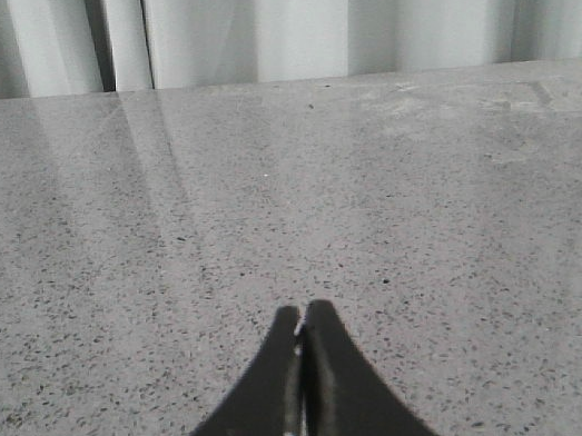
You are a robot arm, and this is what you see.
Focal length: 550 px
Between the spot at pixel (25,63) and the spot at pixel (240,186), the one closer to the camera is the spot at pixel (240,186).
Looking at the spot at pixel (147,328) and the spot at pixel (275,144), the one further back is the spot at pixel (275,144).
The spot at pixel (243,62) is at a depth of 0.658 metres.
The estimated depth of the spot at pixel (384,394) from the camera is 0.080 metres.
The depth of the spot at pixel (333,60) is 0.643 metres.
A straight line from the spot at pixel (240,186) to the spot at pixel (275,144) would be 0.085 metres long.
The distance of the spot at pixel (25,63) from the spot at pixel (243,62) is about 0.255 metres.
